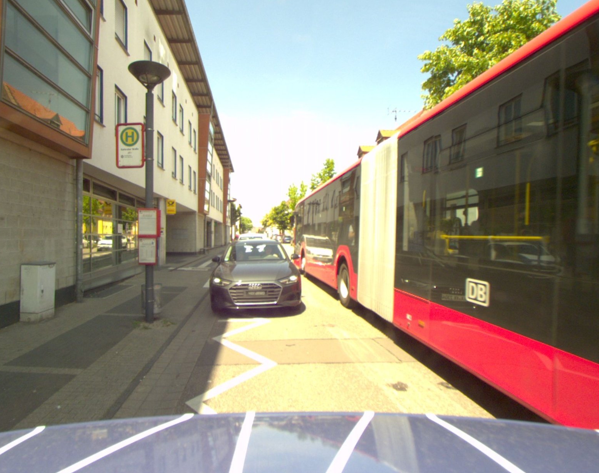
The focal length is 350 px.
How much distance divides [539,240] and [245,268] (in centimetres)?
495

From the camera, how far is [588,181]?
4.92 metres

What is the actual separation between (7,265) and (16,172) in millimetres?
1553

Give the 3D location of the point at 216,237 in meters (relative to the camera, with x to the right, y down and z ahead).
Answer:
(-10.81, 0.10, 43.14)

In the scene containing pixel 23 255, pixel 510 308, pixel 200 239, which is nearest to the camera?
pixel 510 308

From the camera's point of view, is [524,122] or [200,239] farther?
[200,239]

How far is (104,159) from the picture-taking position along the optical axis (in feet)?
28.2

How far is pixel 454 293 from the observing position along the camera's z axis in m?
3.47

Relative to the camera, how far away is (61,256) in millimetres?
6562

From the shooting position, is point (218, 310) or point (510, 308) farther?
point (218, 310)

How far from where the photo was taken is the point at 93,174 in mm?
8214

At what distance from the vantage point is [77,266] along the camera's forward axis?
271 inches

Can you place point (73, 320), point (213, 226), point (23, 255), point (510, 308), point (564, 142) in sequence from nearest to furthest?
point (510, 308) → point (564, 142) → point (23, 255) → point (73, 320) → point (213, 226)

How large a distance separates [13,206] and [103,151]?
12.7 ft

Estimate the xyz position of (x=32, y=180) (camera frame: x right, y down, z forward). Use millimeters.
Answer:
(-4771, -989, 5615)

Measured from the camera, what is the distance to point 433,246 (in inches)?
163

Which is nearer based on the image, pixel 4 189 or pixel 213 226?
pixel 4 189

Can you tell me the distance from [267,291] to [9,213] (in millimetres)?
4474

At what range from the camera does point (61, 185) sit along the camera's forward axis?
653 cm

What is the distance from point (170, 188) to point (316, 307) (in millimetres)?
10773

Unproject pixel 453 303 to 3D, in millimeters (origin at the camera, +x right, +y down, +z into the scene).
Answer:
(1393, 631, 3513)

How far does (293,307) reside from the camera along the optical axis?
21.9 feet

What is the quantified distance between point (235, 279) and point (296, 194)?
39873 mm
